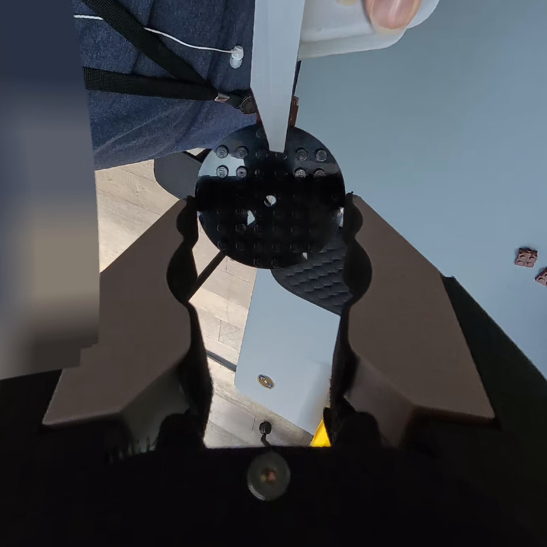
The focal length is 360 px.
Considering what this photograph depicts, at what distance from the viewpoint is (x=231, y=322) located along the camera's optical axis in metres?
1.867

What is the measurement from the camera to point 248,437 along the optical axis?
2.424 m

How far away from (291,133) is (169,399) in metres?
0.106

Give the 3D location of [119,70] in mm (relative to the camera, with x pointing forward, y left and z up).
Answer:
(262, 122, 162)

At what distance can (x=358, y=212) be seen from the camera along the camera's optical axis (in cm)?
11.7

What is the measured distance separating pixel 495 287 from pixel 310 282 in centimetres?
21.8

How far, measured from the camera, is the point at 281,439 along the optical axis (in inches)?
89.92

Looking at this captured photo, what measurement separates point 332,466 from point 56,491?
4.0 centimetres

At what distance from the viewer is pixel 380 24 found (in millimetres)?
105

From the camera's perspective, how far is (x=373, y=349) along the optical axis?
0.076 metres

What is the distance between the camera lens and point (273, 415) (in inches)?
86.04

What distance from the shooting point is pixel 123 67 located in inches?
10.32

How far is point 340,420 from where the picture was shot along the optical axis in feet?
1.639

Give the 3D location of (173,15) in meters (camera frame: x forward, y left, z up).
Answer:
(0.255, 0.079, 0.204)

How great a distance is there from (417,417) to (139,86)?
30.5 centimetres

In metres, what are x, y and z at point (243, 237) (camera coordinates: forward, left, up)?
(0.153, 0.013, 0.017)
